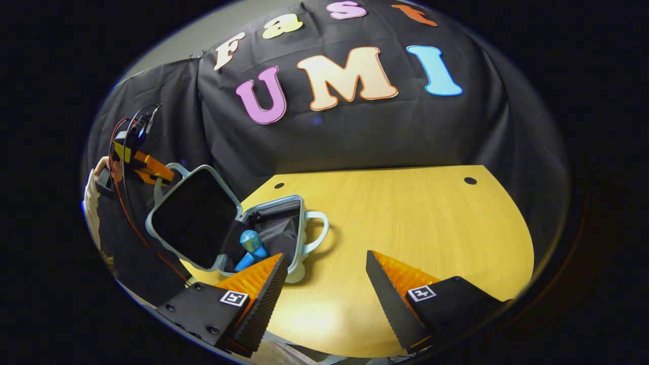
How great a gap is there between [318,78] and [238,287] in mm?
794

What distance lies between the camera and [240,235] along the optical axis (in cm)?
41.7

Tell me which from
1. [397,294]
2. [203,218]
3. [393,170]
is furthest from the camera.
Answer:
[393,170]

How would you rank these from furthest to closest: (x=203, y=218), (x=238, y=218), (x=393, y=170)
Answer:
(x=393, y=170) → (x=238, y=218) → (x=203, y=218)

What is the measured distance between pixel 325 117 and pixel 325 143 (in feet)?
0.448

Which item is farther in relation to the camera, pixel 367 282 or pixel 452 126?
pixel 452 126

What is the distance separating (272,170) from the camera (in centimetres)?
95.1

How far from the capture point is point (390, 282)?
0.086 metres

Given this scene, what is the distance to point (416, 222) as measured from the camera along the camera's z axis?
0.403 metres

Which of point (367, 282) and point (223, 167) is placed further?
point (223, 167)

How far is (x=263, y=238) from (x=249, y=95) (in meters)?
0.817

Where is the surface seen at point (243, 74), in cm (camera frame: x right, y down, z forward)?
(-46.6, -72.6, 62.7)

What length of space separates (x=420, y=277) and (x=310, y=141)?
758 millimetres

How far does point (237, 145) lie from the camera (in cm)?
90.9

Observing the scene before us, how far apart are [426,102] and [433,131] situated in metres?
0.142

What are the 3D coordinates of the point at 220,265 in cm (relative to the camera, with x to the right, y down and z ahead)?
(-25.1, 21.6, 29.1)

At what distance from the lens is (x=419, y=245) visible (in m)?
0.333

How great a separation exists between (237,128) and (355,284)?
1.038 m

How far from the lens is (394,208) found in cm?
48.1

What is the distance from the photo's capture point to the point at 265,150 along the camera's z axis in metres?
0.868

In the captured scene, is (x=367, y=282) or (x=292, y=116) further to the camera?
(x=292, y=116)

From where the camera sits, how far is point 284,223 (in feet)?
1.651

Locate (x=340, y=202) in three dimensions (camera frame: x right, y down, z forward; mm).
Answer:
(56, 61, 585)
